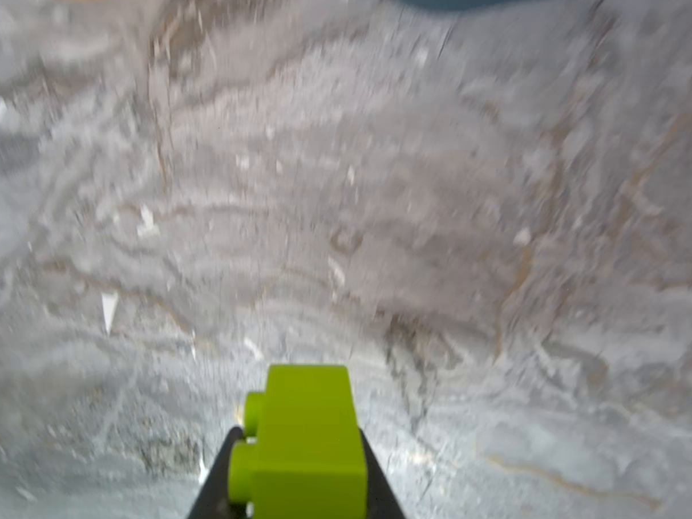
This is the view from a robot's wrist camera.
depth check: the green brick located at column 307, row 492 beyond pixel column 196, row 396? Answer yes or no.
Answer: no
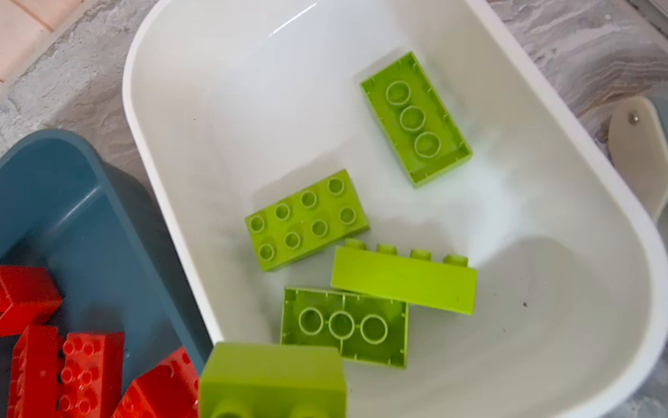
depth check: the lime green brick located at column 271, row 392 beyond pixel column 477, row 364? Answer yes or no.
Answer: no
